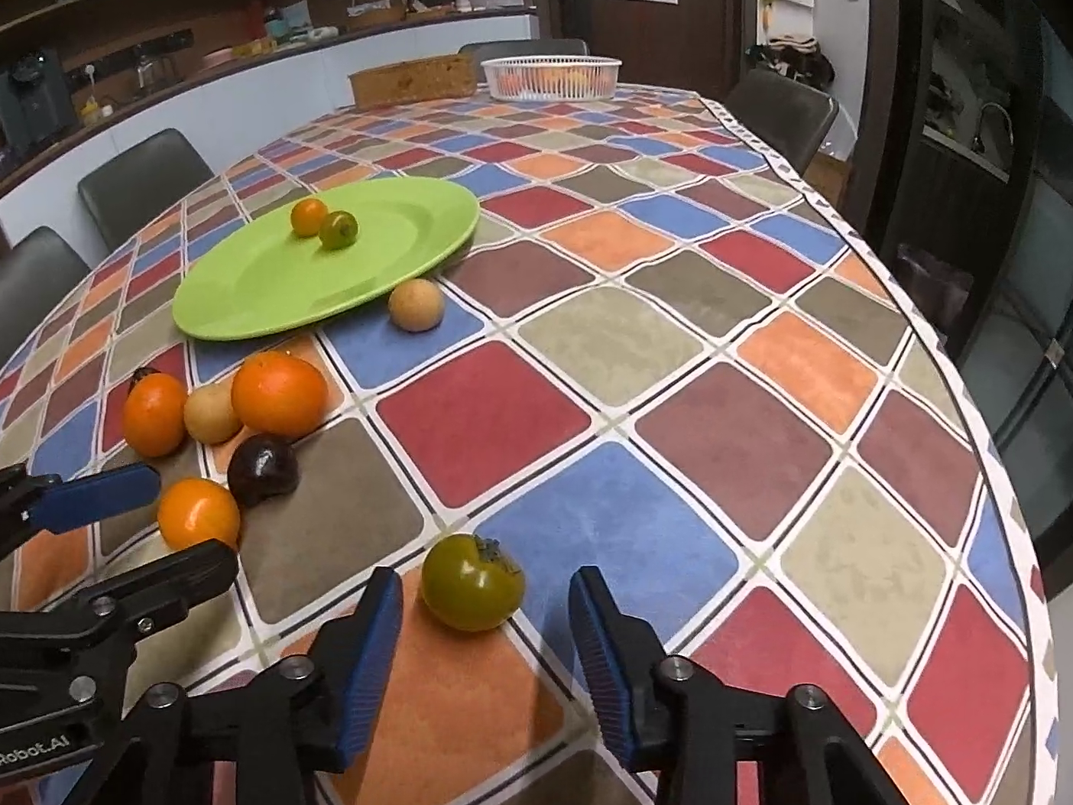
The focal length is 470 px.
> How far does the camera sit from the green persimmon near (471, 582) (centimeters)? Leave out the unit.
12.1
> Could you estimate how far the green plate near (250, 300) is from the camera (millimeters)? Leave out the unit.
268
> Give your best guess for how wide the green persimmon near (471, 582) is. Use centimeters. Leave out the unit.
2.9
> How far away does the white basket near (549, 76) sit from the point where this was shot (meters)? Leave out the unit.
0.585
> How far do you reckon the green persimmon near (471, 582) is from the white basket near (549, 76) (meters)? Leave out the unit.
0.802
